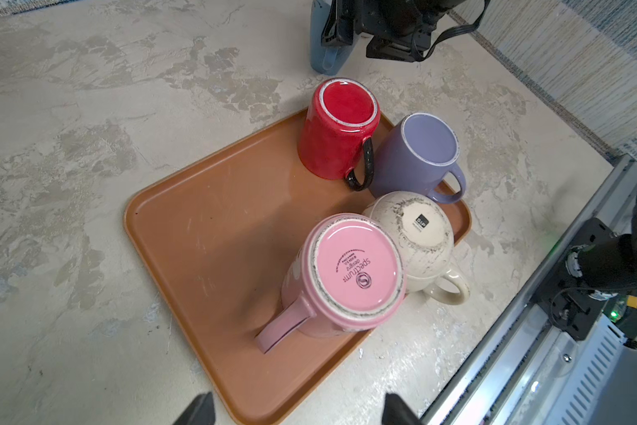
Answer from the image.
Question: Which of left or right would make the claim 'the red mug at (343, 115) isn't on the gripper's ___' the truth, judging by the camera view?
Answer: left

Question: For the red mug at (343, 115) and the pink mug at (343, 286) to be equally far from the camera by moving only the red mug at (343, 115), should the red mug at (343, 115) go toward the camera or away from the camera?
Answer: toward the camera

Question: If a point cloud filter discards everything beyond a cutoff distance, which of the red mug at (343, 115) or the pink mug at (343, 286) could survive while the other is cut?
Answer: the pink mug

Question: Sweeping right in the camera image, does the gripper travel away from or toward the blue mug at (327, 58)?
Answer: toward

